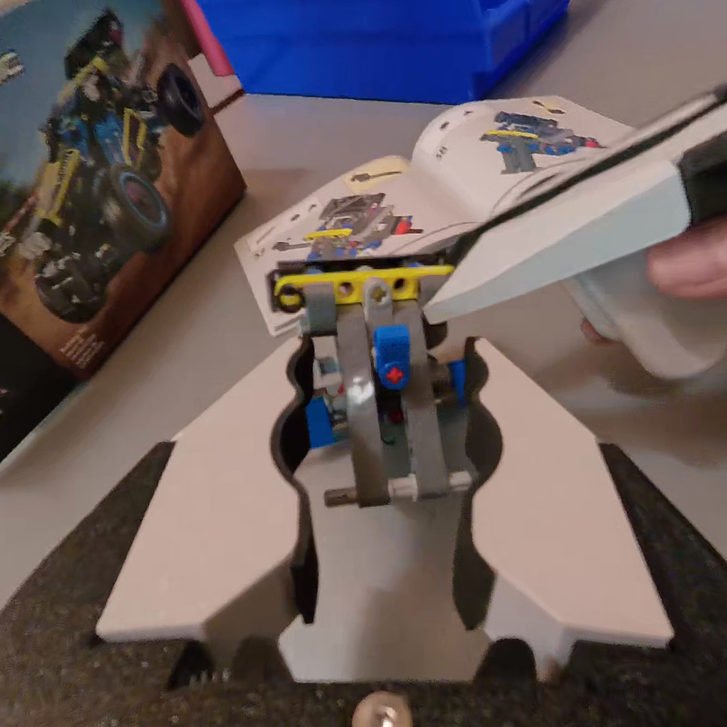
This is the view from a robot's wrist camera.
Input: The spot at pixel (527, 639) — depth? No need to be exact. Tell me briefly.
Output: 6 cm, roughly.
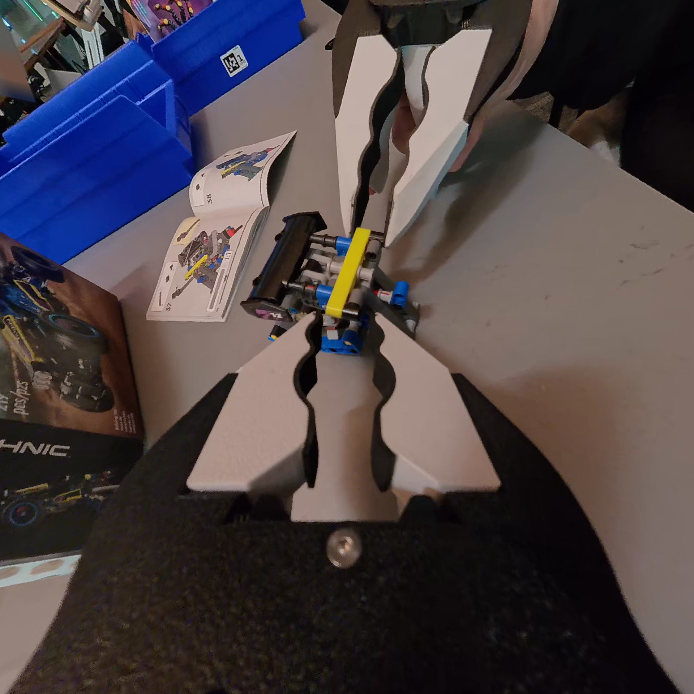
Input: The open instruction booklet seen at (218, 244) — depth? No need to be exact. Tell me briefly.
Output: 29 cm, roughly.
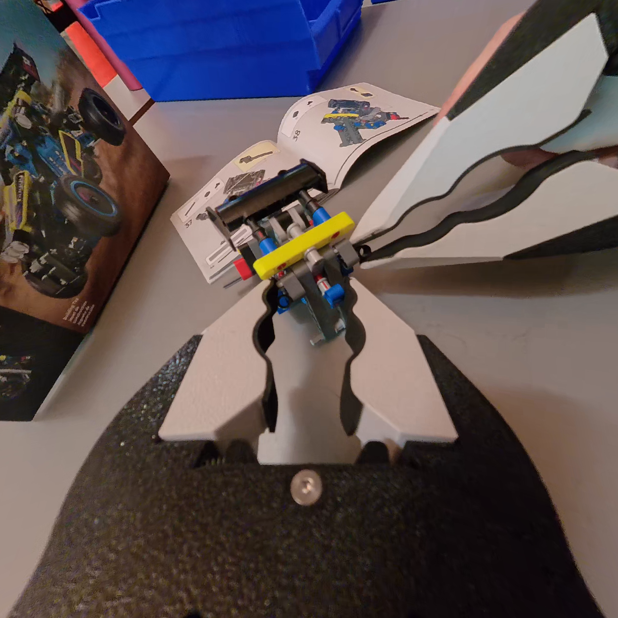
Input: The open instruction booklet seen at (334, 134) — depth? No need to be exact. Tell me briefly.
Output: 23 cm, roughly.
